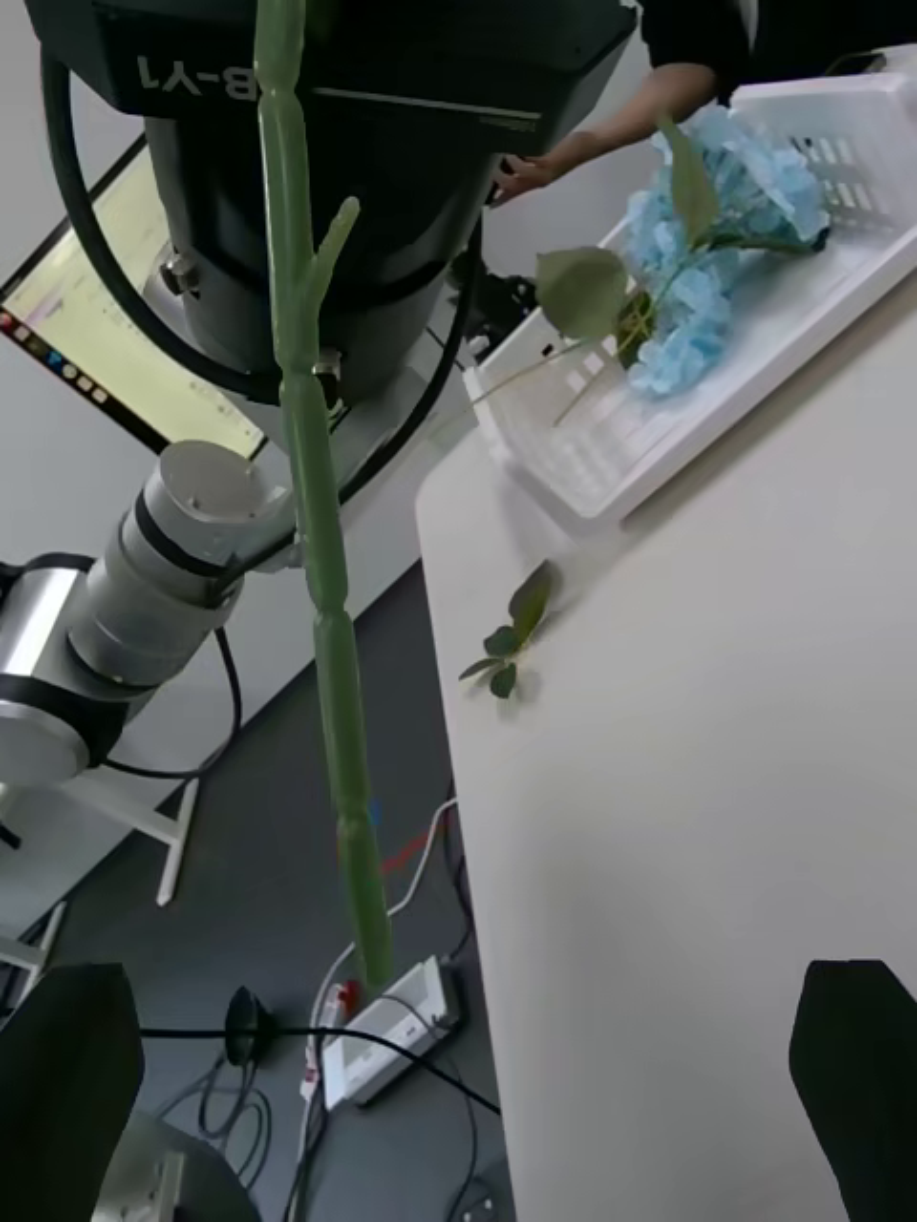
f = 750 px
Estimate the big leaf at 583,291's real width, not how big it looks in the image.
1) 5 inches 2) 2 inches 3) 7 inches 4) 3 inches
Answer:
4) 3 inches
Tell me the distance from the viewpoint to the pale blue hydrangea-like flower at 753,184.
1) 3 inches 2) 23 inches 3) 6 inches 4) 12 inches
Answer:
2) 23 inches
Tell me how far into the scene the big leaf at 583,291 sits, measured from the camera.
1) 29 inches 2) 140 inches 3) 13 inches 4) 64 inches
Answer:
1) 29 inches
